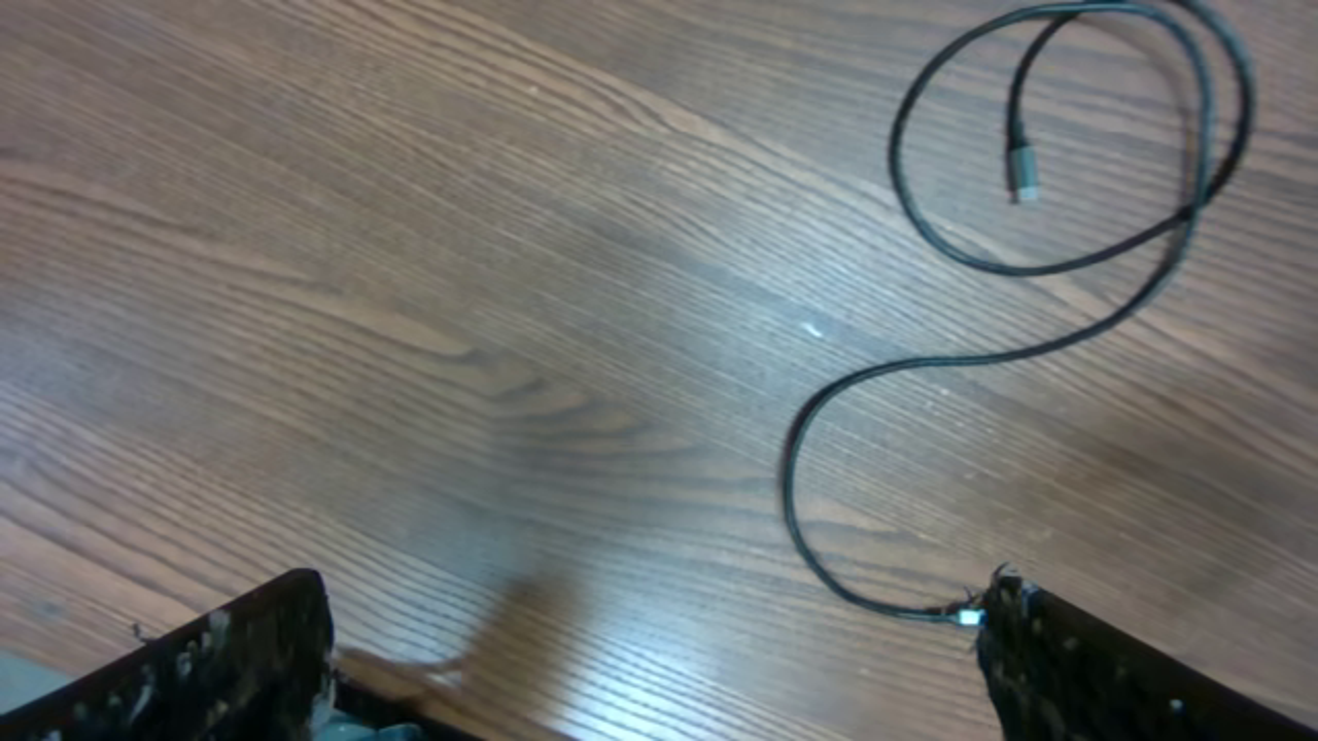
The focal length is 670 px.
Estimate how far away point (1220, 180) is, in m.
0.352
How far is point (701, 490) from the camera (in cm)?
36.6
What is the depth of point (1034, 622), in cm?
8.3
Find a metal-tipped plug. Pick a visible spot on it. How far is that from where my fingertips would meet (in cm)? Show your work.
Where the fingertips would meet: pixel (654, 608), depth: about 9.5 cm
Metal-tipped plug: pixel (1022, 171), depth: about 34.8 cm
Ahead = object depth - fingertip depth = 34.8 - 9.5 = 25.3 cm
Right of the fingertips: about 19.0 cm
Down from the fingertips: about -13.9 cm
Straight-line distance = sqrt(ahead^2 + right^2 + down^2) = sqrt(25.3^2 + 19.0^2 + (-13.9)^2) = 34.6 cm
